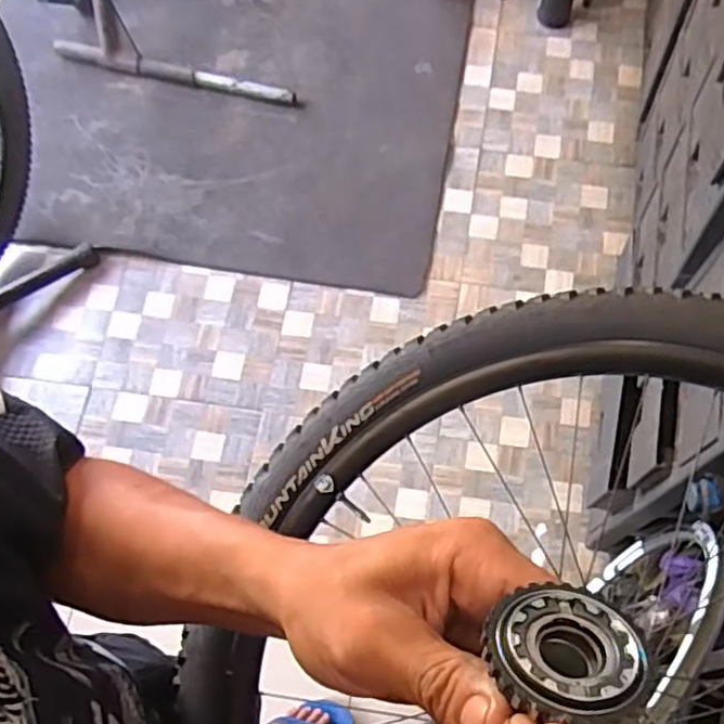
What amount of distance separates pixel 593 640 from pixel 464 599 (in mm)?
50

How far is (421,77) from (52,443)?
177.6cm

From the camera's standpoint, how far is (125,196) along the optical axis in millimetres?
1883

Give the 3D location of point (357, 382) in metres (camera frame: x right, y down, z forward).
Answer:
(-0.002, 0.030, 0.680)

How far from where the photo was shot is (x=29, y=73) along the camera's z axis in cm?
208.3

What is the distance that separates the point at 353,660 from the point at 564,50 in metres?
2.11

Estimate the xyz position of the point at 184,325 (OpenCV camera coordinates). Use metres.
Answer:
(-0.397, -0.048, 1.713)

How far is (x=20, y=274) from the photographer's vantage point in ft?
5.78

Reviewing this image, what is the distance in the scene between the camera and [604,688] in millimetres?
170

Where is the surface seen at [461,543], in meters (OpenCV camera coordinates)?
(0.035, 0.065, 0.233)

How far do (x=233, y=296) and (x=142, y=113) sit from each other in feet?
1.95

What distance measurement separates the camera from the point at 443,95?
1.98 metres

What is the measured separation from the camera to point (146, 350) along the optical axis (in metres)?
1.71

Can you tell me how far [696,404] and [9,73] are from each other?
1.46m

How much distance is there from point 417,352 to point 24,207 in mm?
1462

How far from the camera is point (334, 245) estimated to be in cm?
179.9

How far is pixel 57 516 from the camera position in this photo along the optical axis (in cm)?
36.8

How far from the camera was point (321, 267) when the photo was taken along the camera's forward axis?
178.0 cm
